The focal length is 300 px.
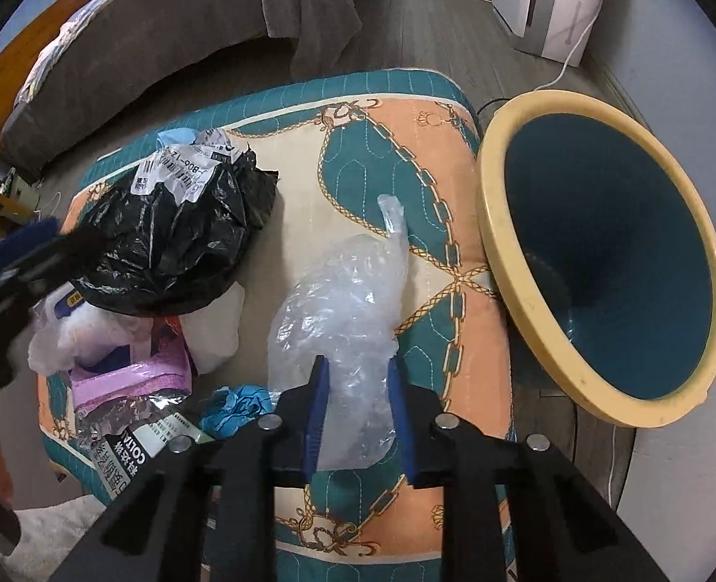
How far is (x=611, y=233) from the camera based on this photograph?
244 millimetres

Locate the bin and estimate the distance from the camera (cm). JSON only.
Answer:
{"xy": [600, 249], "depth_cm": 27.1}

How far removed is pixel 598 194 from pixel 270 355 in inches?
13.06

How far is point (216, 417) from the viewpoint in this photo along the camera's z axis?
0.439 ft

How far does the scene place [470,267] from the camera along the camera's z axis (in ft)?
0.523

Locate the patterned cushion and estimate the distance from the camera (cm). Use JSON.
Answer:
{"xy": [373, 137], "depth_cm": 20.0}

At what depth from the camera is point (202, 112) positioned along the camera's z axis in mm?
242

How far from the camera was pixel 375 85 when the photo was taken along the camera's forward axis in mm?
211

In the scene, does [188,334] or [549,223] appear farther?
[549,223]

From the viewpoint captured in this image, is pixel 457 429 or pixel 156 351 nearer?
pixel 457 429

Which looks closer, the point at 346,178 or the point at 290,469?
the point at 290,469

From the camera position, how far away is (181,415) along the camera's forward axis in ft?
0.404

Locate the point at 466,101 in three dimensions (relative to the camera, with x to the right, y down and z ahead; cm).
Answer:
(10.3, -17.9, 22.7)

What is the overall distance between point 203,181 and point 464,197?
15.6 centimetres

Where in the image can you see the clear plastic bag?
(343,307)

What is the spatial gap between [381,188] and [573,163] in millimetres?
196

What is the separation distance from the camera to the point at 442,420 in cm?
7.6

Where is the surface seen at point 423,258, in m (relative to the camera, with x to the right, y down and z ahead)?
(0.037, -0.018, 0.165)

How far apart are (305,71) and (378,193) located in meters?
0.600

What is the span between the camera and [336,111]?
0.694 feet
